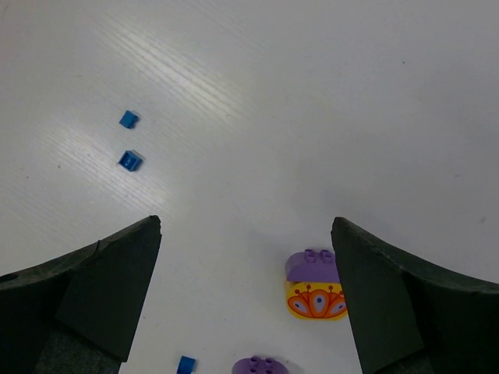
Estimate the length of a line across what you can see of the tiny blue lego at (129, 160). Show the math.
Actual size ~ 1.9 cm
Edges: (122, 155), (138, 166)
Size in the image = sqrt((138 - 122)**2 + (166 - 155)**2) = 19 px
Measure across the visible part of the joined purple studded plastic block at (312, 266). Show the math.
Actual size ~ 3.3 cm
Edges: (312, 249), (312, 281)
Size in the image = 281 - 249 = 32 px
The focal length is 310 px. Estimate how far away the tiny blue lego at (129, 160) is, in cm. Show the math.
Distance = focal length * actual size / size in the image = 310 * 1.9 / 19 = 31.0 cm
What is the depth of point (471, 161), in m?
0.30
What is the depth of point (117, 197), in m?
0.32
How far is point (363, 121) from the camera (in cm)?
30.4
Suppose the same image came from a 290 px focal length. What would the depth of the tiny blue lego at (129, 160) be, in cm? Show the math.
Distance = focal length * actual size / size in the image = 290 * 1.9 / 19 = 29.0 cm
